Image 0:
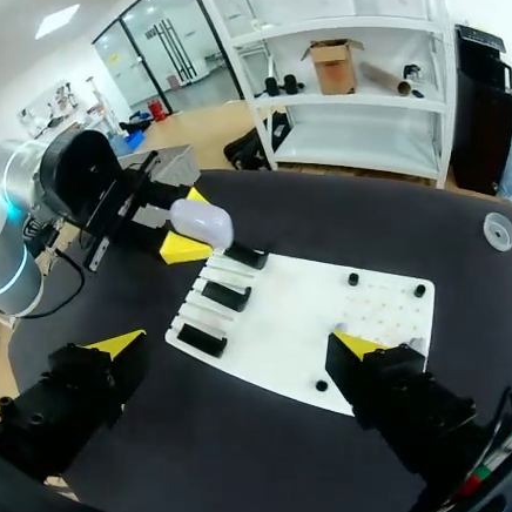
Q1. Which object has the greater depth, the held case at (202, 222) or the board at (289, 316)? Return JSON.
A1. {"estimate": "board"}

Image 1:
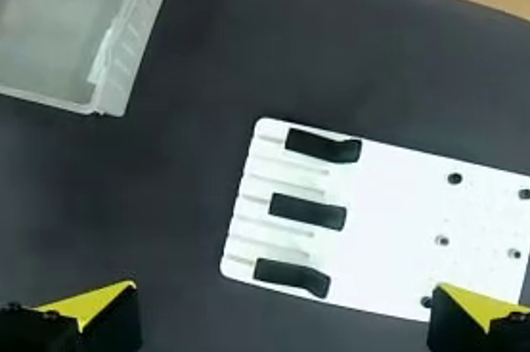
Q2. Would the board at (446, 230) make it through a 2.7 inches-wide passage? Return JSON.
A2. {"estimate": false}

